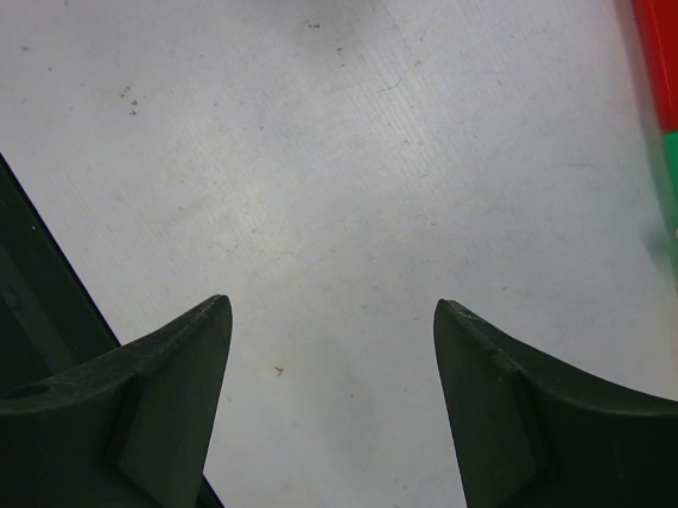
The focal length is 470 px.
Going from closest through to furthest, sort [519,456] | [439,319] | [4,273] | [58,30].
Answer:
[519,456] → [439,319] → [58,30] → [4,273]

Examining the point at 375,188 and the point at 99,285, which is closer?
the point at 375,188

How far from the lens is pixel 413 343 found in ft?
1.175

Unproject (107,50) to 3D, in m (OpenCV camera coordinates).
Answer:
(-0.177, -0.156, 0.354)

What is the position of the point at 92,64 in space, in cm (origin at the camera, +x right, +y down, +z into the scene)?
(-19.1, -14.6, 35.7)

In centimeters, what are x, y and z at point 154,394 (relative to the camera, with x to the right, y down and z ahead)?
(-3.5, 2.7, 9.0)

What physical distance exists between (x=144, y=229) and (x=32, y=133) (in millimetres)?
119

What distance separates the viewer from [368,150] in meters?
0.343

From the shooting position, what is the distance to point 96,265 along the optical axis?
1.241 feet

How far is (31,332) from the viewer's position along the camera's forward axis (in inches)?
15.43

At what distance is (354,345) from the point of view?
1.193 feet

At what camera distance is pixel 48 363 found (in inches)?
15.52

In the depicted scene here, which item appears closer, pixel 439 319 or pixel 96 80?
pixel 439 319

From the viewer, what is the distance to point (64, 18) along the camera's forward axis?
354 mm

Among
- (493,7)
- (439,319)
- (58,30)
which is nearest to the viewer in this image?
(439,319)

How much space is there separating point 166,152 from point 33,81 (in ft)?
0.401

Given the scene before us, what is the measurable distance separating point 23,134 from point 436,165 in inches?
12.88

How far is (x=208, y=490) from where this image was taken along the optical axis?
0.394 m

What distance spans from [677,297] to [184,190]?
37.3 centimetres

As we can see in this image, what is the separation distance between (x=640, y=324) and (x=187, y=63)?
0.388 meters

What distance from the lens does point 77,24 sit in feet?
1.161

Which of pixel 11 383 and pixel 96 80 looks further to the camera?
pixel 11 383

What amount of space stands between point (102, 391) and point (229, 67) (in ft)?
1.046
